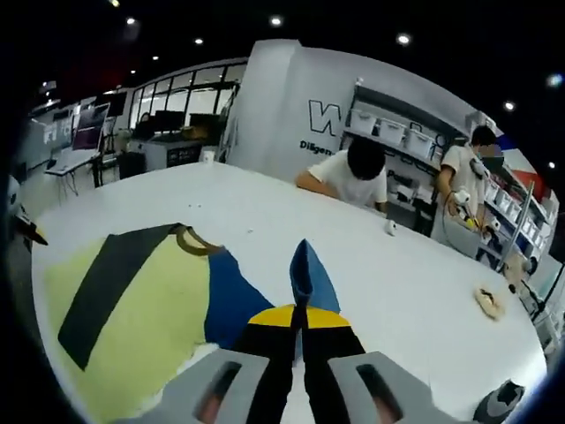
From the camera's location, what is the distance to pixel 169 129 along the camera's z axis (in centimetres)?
228.6

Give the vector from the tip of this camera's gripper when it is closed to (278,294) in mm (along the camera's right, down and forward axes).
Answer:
(-36, 86, 202)

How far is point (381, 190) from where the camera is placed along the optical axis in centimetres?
110.4

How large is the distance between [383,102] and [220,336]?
2.496 metres

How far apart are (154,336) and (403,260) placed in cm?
71.4

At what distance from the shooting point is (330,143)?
243.9 cm

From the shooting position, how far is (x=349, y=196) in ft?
3.650

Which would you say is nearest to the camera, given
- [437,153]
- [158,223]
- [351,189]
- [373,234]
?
[158,223]

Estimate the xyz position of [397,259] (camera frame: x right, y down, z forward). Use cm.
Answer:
(36.6, 13.7, 56.1)

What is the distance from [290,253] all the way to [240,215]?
210mm

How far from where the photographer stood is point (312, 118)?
2.380m

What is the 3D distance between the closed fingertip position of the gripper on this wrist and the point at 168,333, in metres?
0.227

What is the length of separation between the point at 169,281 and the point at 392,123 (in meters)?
2.210

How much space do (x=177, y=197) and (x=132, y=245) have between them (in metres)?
0.300

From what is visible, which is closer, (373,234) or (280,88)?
(373,234)

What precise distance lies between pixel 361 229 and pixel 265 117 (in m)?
2.265

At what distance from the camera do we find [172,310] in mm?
224

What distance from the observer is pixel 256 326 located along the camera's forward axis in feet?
0.266

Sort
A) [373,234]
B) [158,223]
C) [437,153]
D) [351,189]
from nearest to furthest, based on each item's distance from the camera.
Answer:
[158,223]
[373,234]
[351,189]
[437,153]

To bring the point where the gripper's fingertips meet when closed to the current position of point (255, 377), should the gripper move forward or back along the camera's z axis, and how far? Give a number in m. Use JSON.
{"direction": "back", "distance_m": 0.083}

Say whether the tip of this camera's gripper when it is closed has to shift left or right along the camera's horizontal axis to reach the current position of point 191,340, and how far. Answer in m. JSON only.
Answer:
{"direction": "left", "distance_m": 0.152}

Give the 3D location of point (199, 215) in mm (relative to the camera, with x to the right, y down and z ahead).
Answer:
(-271, -10, 498)

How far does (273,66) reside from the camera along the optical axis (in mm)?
1990

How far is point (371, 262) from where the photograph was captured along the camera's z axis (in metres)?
0.505

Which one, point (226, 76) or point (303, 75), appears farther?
point (226, 76)

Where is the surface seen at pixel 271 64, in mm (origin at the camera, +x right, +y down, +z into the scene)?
(-292, -2215, 1983)
